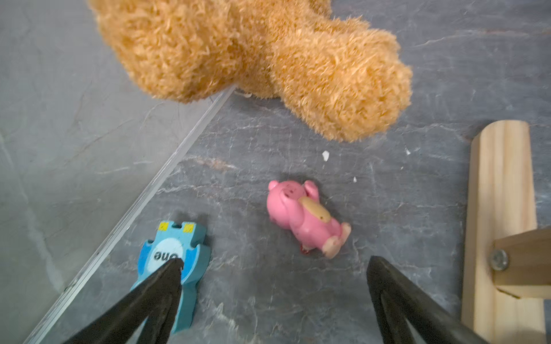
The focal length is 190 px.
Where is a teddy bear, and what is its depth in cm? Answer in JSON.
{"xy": [188, 47], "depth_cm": 9.8}
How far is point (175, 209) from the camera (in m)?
0.194
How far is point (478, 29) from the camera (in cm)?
22.5
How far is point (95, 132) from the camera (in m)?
0.200
